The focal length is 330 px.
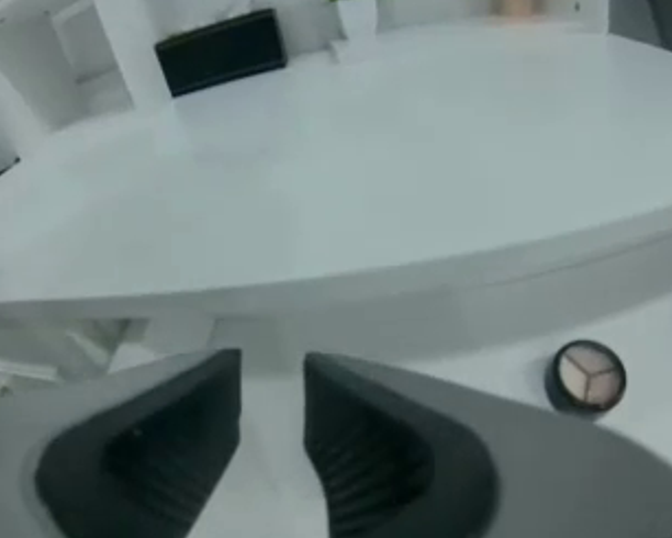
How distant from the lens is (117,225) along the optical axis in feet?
0.60

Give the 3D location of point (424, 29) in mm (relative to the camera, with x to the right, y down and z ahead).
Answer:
(172, -403, 480)

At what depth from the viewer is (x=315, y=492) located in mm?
182

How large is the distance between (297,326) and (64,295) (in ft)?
0.56

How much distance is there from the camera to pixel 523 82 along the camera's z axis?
9.73 inches

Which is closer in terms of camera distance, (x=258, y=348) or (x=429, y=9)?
(x=258, y=348)

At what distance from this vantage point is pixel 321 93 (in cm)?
31.1

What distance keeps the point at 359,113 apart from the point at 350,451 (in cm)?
23.7

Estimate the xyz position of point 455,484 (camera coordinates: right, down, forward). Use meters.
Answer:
(0.022, 0.038, 0.056)

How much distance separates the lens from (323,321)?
0.27m

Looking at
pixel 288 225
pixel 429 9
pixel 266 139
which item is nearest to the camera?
pixel 288 225

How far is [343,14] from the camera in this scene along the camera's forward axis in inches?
17.54

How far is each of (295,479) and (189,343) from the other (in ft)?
0.39

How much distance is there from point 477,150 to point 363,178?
0.07 m

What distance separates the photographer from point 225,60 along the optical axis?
0.44 meters

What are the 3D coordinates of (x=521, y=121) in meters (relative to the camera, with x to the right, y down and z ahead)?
(0.124, -0.089, 0.193)

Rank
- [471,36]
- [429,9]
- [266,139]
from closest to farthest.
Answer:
1. [266,139]
2. [471,36]
3. [429,9]

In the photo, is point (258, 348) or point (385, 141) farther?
point (258, 348)

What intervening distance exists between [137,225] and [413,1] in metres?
0.63

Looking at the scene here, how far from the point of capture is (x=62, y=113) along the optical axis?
0.48m

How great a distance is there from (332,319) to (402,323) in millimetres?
54

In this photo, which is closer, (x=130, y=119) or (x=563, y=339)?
(x=563, y=339)

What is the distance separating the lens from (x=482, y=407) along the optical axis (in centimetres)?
7.7
